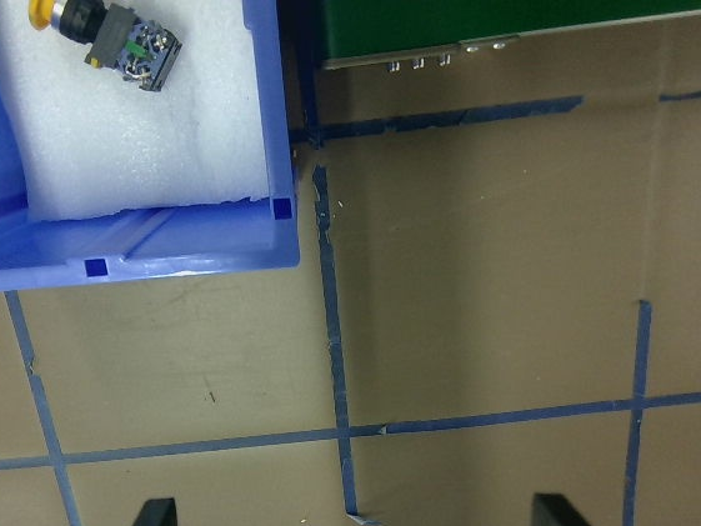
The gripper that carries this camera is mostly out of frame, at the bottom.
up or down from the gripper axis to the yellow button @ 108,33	up
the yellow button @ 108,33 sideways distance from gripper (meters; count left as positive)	0.126
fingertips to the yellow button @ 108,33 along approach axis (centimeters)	19.5
